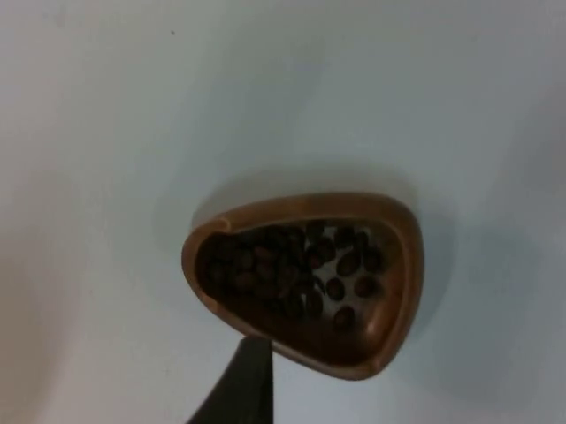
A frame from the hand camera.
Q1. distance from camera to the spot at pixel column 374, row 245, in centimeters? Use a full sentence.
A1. The distance between the lens and the spot at pixel column 374, row 245 is 21.6 cm.

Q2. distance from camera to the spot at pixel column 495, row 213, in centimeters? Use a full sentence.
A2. The distance between the lens and the spot at pixel column 495, row 213 is 21.4 cm.

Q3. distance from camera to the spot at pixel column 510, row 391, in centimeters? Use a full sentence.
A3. The distance between the lens and the spot at pixel column 510, row 391 is 22.7 cm.

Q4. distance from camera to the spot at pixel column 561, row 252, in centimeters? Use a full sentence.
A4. The distance between the lens and the spot at pixel column 561, row 252 is 21.6 cm.

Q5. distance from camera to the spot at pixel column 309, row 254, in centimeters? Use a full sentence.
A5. The distance between the lens and the spot at pixel column 309, row 254 is 21.9 cm.

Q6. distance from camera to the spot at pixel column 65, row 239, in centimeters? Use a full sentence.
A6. The distance between the lens and the spot at pixel column 65, row 239 is 22.6 cm.

